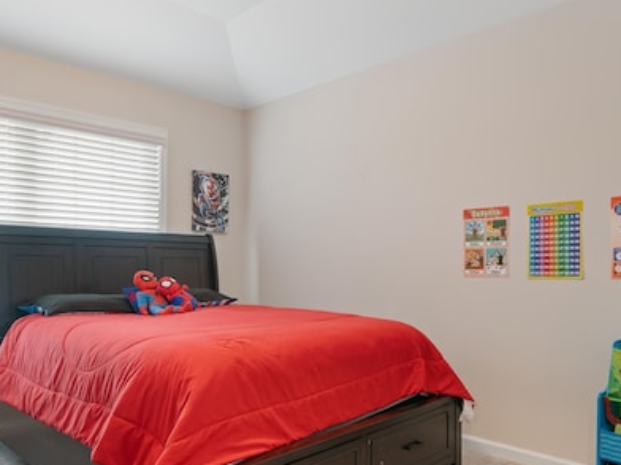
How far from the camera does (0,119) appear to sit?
349 cm

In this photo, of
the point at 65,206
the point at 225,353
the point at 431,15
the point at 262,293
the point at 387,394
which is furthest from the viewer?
the point at 262,293

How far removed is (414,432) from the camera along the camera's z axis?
2.45 meters

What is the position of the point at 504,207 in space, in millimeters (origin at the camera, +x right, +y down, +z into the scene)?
(1091, -135, 3008)

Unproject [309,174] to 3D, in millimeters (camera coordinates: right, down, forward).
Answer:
(-4, -442, 4174)

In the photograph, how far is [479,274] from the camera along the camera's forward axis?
10.2ft

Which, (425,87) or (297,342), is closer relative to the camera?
(297,342)

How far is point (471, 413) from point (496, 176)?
132 centimetres

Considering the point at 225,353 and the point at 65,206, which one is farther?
the point at 65,206

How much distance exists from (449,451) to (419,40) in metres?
2.41

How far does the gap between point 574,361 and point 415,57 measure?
205cm

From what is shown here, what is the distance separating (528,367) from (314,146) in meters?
2.21

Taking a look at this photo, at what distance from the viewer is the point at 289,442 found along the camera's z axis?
6.27 feet

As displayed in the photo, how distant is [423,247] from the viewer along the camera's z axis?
11.1 feet

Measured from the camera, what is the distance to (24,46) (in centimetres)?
350

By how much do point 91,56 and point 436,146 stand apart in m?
2.39

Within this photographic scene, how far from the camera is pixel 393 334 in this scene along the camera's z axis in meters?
2.55

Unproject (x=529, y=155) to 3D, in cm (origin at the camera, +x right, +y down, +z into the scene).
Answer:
(119, -41, 292)

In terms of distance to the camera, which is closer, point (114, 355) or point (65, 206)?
point (114, 355)

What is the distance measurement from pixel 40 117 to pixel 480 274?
3.01 metres

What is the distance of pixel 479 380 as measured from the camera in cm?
310

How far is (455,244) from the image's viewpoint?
10.6 feet

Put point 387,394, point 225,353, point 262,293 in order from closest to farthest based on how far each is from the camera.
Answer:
point 225,353 < point 387,394 < point 262,293
